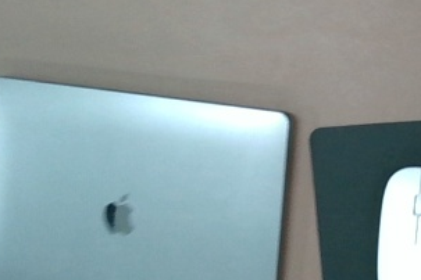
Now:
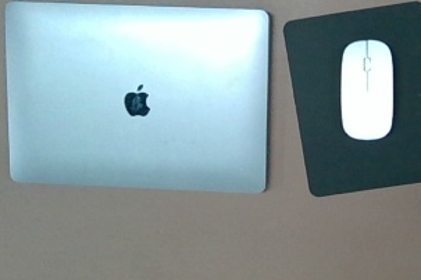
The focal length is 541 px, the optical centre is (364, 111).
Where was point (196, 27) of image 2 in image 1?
[195, 128]
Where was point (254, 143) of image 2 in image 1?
out of view
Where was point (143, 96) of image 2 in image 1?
[127, 210]
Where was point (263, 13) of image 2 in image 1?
[282, 117]
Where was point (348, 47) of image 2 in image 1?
[394, 176]
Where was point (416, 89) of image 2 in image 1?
out of view
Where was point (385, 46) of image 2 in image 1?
out of view
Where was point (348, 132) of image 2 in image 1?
out of view
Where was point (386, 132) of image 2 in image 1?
out of view
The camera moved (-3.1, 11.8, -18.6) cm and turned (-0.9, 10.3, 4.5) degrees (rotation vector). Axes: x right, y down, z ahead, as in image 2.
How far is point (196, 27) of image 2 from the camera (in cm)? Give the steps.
Same point in image 1: (195, 128)
Lens distortion: small
Without the rotation = (195, 128) rotated by (0.9, -10.3, -4.5) degrees = (83, 139)
Shift in x = 83 - 196 = -113 px
Pixels from centre = 83 - 364 = -281 px
Depth = (focal length × move right - pixels from centre × move ahead) / shift = (541 × (-3.1) - (-281) × (-18.6)) / (-113) = (-1677.1 - 5226.6) / (-113) = -6903.7 / (-113) = 61.1 cm
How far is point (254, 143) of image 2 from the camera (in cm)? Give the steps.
Same point in image 1: out of view, so can't triangulate
Estimated depth ≈ 62.1 cm
